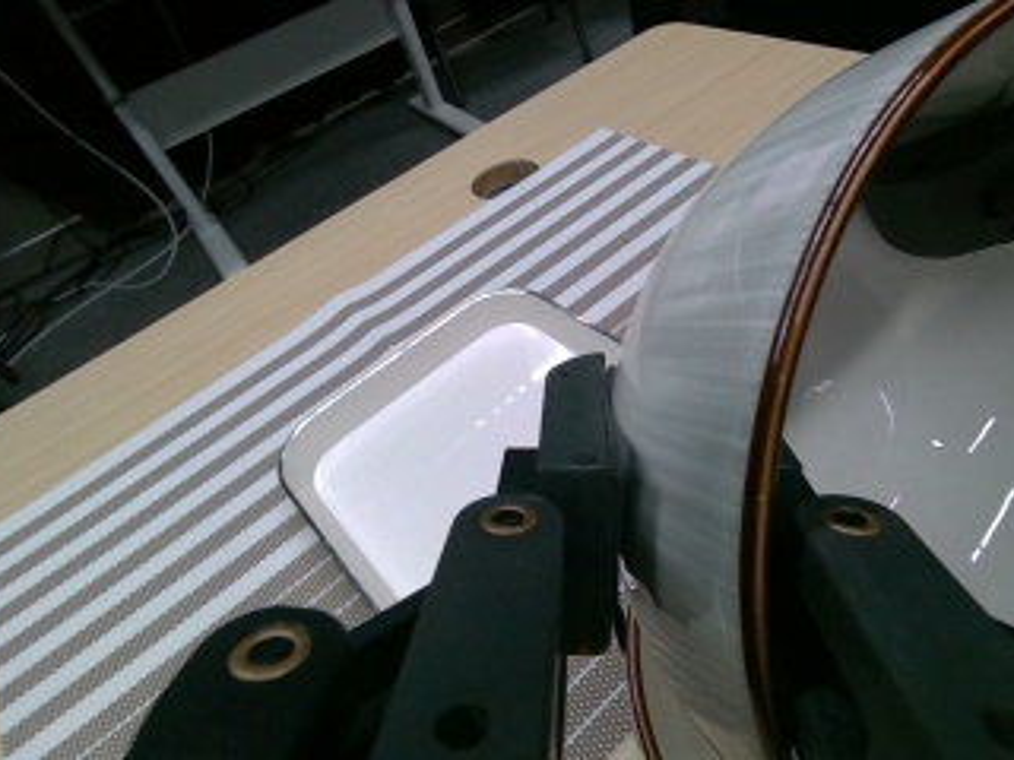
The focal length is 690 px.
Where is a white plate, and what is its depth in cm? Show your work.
Location: (391, 457)
Edge pixels: (329, 543), (535, 299)
Size in the image = √((535 − 329)² + (543 − 299)²) = 319 px
True size ≈ 15.5 cm
Distance from the camera = focal length × true size ÷ size in the image = 690 × 15.5 ÷ 319 = 33.5 cm
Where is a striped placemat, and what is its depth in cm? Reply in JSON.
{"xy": [166, 546], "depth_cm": 31.7}
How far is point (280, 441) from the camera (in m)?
0.35
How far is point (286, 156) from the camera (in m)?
2.14
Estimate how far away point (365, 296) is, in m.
0.42
